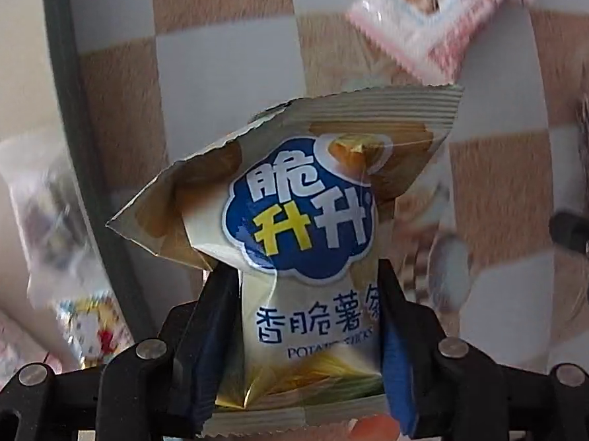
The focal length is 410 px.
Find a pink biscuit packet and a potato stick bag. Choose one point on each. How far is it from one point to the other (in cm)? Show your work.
Pink biscuit packet: pixel (426, 16), depth ≈ 16.1 cm
Potato stick bag: pixel (290, 200), depth ≈ 9.0 cm
Difference in the image plane ≈ 9.2 cm
Depth difference = 16.1 - 9.0 = 7.1 cm
Straight-line distance = √(difference in the image plane² + depth difference²) = √(9.2² + 7.1²) = 11.6 cm
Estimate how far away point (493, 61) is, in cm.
18.0
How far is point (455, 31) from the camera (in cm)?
15.9
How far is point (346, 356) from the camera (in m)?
0.088
